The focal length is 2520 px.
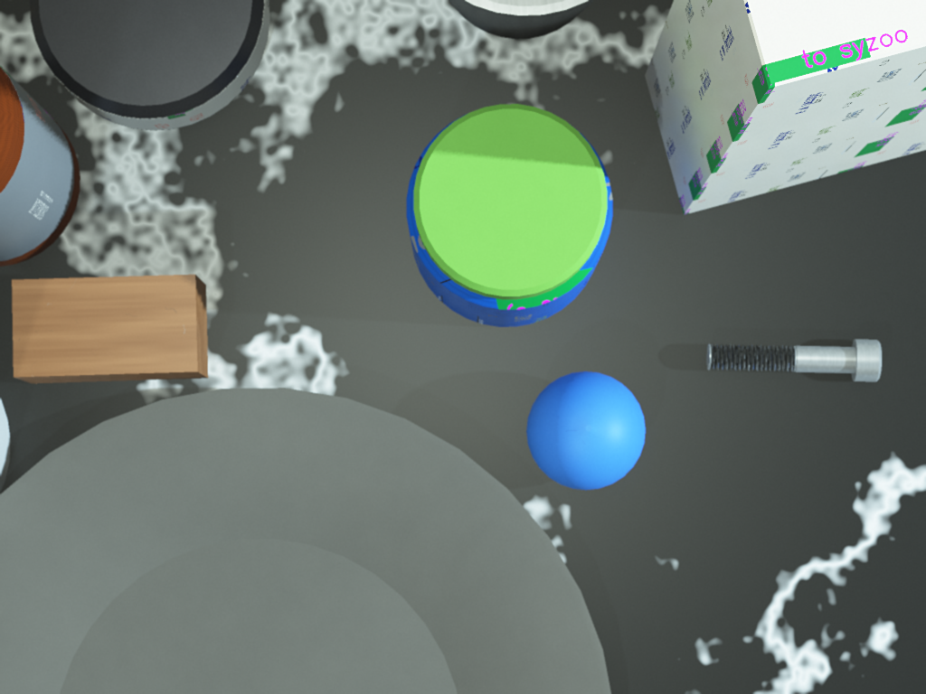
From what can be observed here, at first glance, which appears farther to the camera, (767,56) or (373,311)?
(373,311)

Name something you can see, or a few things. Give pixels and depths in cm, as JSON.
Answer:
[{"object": "ball", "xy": [585, 430], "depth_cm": 88.8}, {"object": "jar", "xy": [508, 214], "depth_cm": 83.9}]

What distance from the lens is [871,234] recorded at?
936 mm

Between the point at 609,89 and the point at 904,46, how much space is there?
27.6 centimetres

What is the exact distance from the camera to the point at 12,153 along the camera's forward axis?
2.644ft

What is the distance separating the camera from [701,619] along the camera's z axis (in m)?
0.926

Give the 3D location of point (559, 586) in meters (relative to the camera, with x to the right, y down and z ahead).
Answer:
(0.035, 0.087, 0.910)

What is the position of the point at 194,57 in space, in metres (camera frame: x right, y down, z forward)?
(-0.096, -0.104, 0.906)

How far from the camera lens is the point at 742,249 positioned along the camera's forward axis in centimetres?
93.6

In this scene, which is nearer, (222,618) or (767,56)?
(767,56)

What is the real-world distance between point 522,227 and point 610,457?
0.330 ft

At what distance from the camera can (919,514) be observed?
3.046 ft

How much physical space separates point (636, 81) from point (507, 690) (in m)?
0.231

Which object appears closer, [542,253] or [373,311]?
[542,253]

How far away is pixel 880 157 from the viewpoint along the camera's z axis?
3.026ft

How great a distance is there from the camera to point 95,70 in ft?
2.972

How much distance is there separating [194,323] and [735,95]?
24.9 centimetres

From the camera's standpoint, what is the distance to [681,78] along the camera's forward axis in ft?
2.757
